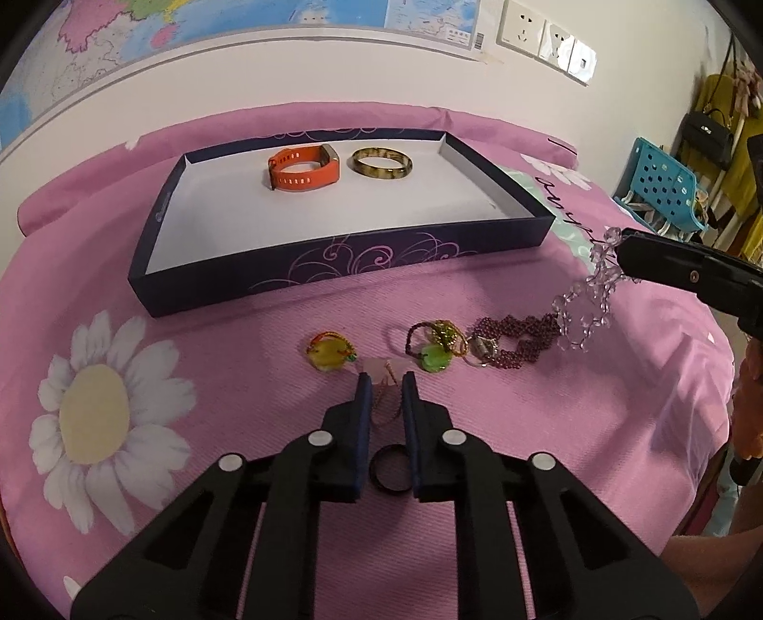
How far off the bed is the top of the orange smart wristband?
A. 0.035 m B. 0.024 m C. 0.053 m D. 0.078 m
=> B
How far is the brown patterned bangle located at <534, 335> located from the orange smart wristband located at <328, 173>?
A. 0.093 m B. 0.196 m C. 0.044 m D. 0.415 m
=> B
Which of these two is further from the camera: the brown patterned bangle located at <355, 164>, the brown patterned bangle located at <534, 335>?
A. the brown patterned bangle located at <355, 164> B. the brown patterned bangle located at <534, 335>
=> A
